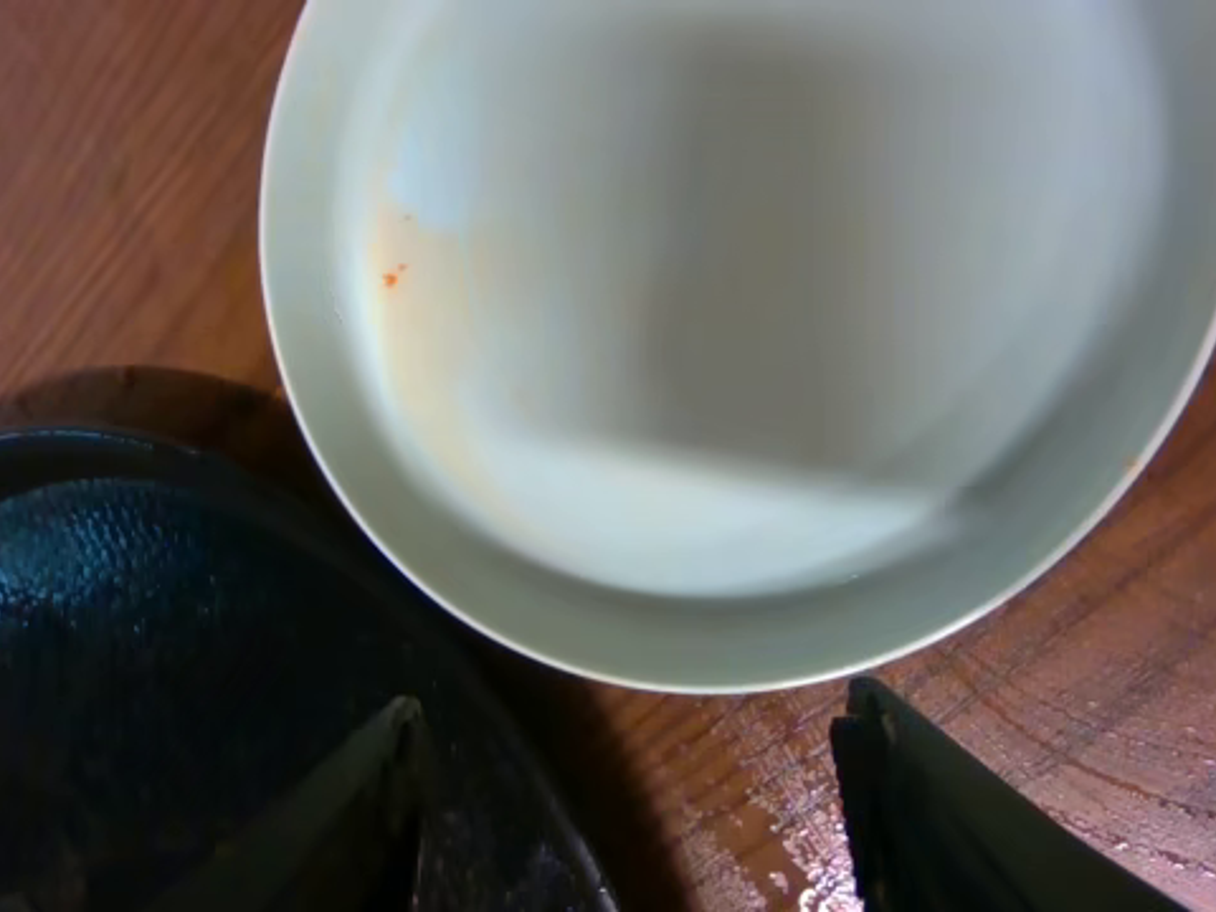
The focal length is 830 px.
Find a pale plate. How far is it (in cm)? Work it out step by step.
Pixel: (748, 302)
Edge pixels: (274, 347), (1212, 347)
Size in pixels = 1212 - 274 = 938 px
Actual size ~ 17.9 cm
Depth = focal length * actual size / size in pixels = 830 * 17.9 / 938 = 15.8 cm
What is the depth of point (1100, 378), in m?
0.146
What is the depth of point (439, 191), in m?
0.191
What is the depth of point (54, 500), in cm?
24.0
